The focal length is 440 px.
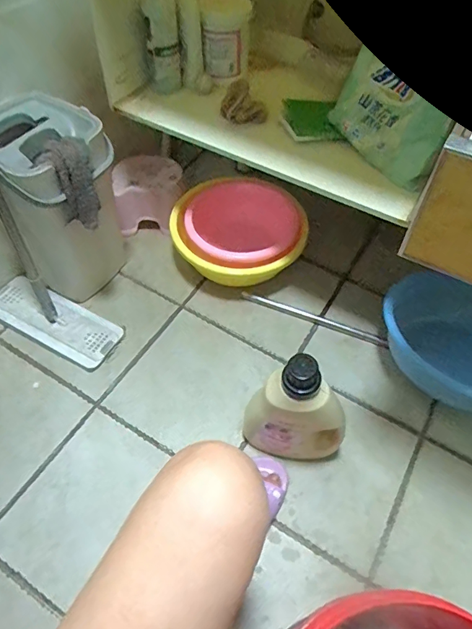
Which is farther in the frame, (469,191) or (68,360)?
(68,360)

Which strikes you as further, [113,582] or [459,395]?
[459,395]

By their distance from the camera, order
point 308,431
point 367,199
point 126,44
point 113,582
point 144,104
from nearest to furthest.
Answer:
point 113,582 → point 308,431 → point 126,44 → point 144,104 → point 367,199

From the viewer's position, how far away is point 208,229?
1.08 meters

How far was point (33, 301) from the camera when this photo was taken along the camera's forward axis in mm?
1013

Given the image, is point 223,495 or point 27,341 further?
point 27,341

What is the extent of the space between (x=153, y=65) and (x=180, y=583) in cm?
90.4

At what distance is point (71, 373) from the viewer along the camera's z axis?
0.96 metres

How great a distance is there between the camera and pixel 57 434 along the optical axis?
87.2cm

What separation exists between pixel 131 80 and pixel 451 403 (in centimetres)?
91.9

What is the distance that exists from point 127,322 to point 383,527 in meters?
0.68

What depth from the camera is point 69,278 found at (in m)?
0.98

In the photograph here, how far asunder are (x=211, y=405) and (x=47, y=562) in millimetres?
393

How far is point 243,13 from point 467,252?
27.99 inches

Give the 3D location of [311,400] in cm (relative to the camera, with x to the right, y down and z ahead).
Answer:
(11.6, 13.3, 67.4)

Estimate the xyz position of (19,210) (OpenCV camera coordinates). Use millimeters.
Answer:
(-433, -207, 870)

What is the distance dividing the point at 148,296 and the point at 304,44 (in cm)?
70.0

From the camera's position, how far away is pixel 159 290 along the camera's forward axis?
3.591 feet

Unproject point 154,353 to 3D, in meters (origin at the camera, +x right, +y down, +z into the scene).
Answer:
(-0.186, 0.090, 0.994)

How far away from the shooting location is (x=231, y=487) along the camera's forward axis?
330 millimetres

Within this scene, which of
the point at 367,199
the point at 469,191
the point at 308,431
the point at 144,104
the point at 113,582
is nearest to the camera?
the point at 113,582

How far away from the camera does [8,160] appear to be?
783 millimetres

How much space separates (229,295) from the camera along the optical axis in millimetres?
1100
